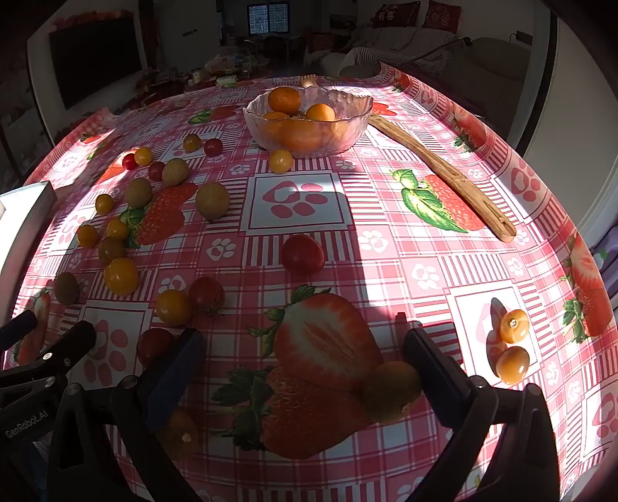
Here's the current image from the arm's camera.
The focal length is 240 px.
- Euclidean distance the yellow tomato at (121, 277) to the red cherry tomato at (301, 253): 11.1cm
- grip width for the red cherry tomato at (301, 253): 2.2cm
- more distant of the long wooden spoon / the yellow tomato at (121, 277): The long wooden spoon
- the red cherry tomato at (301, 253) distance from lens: 12.1cm
